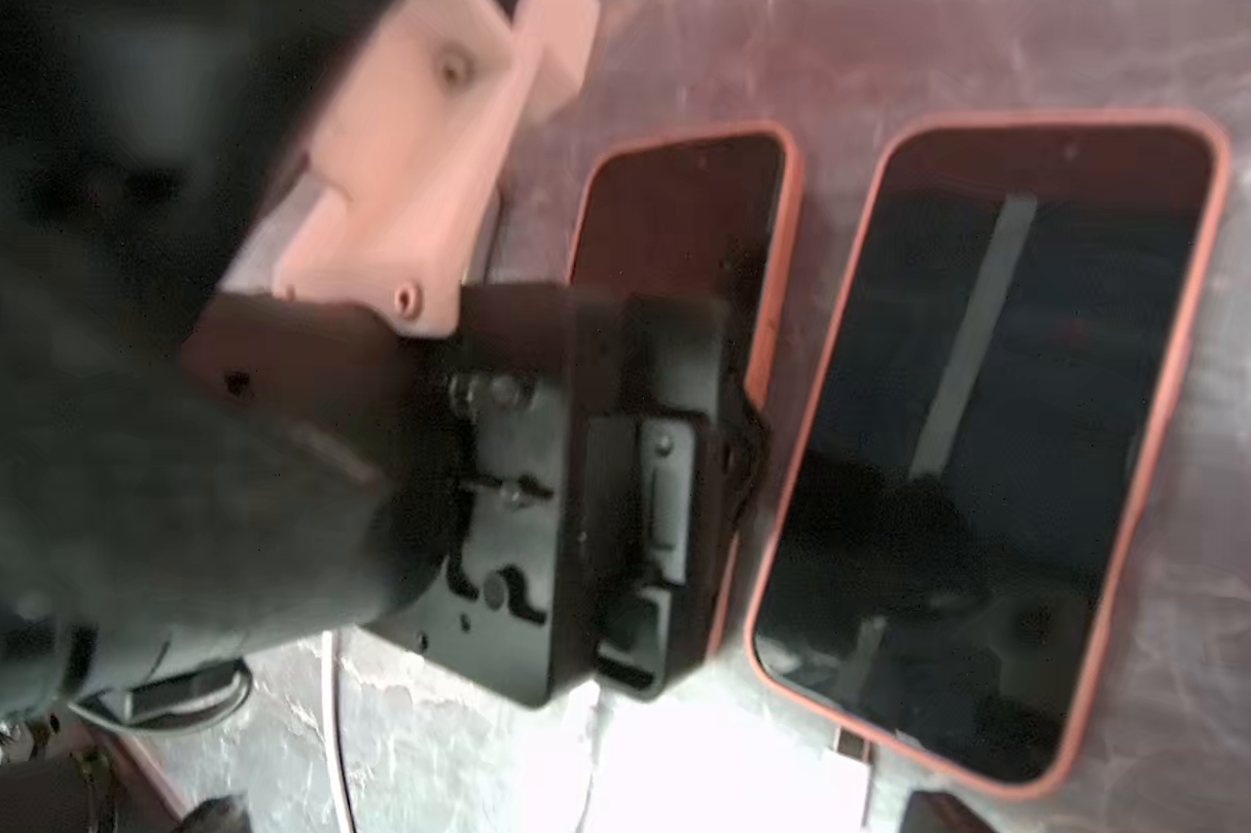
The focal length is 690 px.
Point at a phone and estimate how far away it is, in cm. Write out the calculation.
Pixel: (1005, 347)
Opposite edges: (894, 747), (1072, 114)
Apparent size = √((1072 − 894)² + (747 − 114)²) = 658 px
True size ≈ 15.2 cm
Distance = focal length × true size ÷ apparent size = 690 × 15.2 ÷ 658 = 15.9 cm
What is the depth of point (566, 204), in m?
0.268
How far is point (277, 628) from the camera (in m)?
0.110
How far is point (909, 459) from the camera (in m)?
0.178
